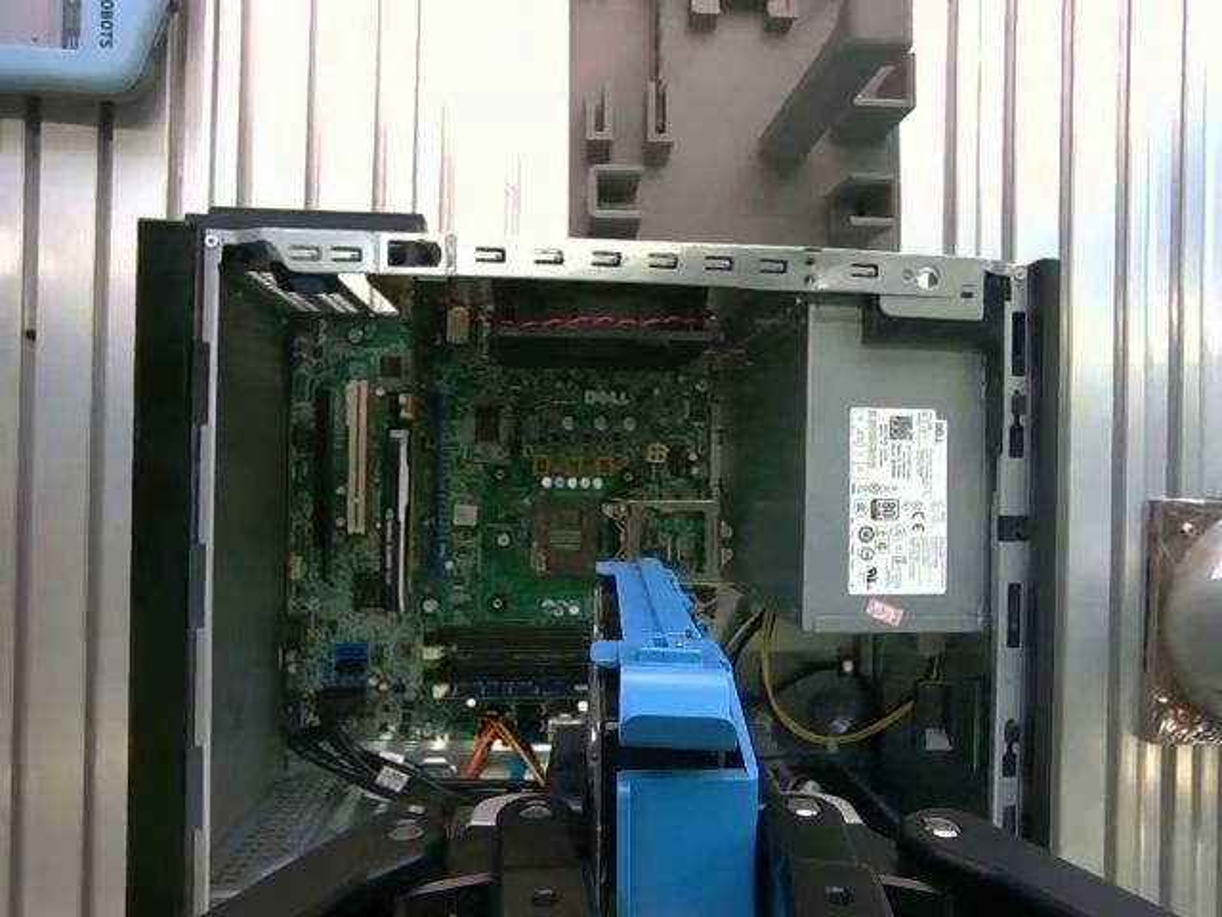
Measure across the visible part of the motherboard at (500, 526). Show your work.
Physical span ≈ 24.5 cm
Endpoints: (289, 525), (719, 528)
Span in pixels = √((719 - 289)² + (528 - 525)²) = 430 px
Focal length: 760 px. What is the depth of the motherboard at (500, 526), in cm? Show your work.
Depth = focal length × physical span / span in pixels = 760 × 24.5 / 430 = 43.3 cm
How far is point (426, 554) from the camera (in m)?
0.436
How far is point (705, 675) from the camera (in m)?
0.124
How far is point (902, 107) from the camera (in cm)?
43.6
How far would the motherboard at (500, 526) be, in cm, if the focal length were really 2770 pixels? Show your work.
Depth = focal length × physical span / span in pixels = 2770 × 24.5 / 430 = 157.8 cm
